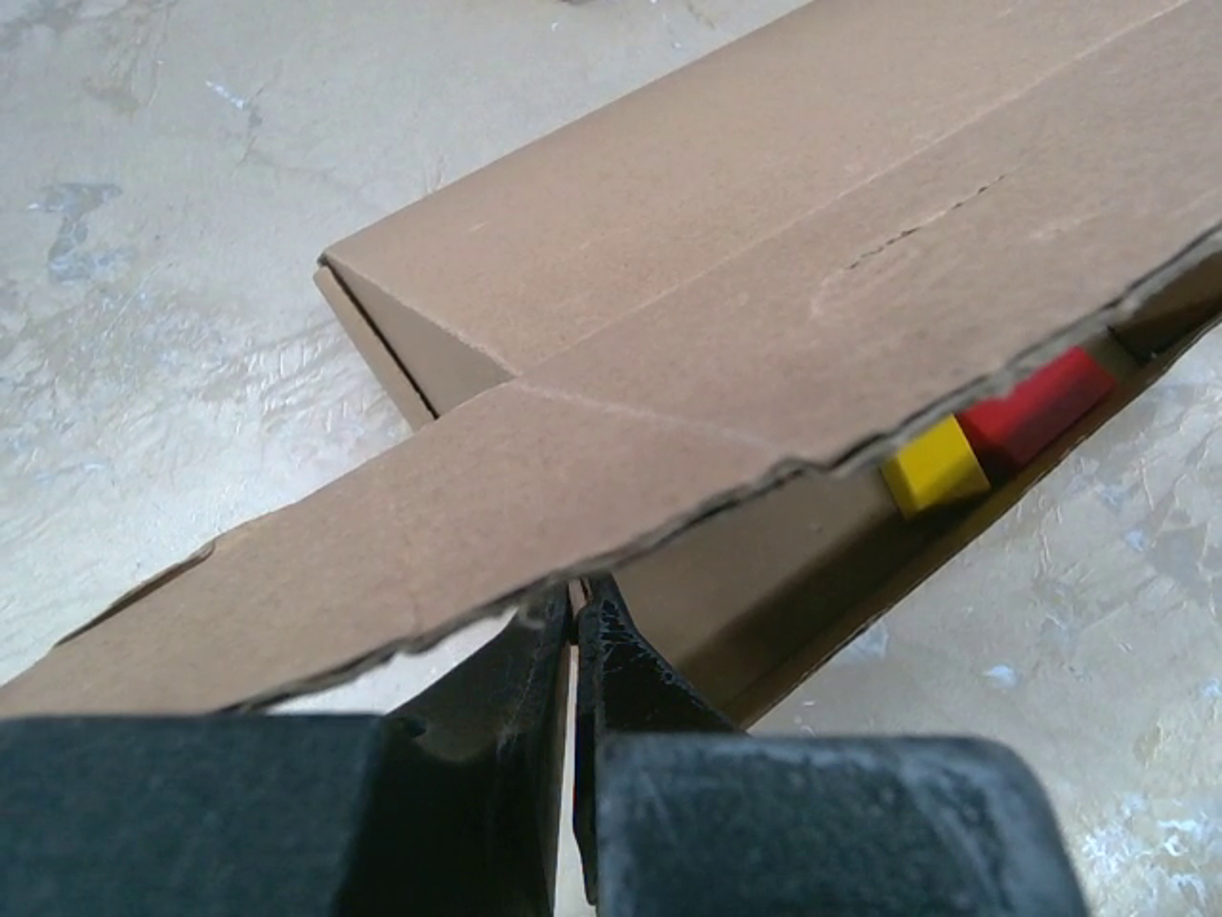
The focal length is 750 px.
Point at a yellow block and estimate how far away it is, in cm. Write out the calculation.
Pixel: (936, 469)
Opposite edges: (892, 494), (970, 453)
Size in pixels = √((970 − 892)² + (494 − 453)²) = 88 px
Actual size ≈ 3.1 cm
Distance = focal length × actual size ÷ size in pixels = 750 × 3.1 ÷ 88 = 26.4 cm
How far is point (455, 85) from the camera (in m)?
0.352
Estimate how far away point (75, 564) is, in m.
0.256
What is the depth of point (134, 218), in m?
0.316
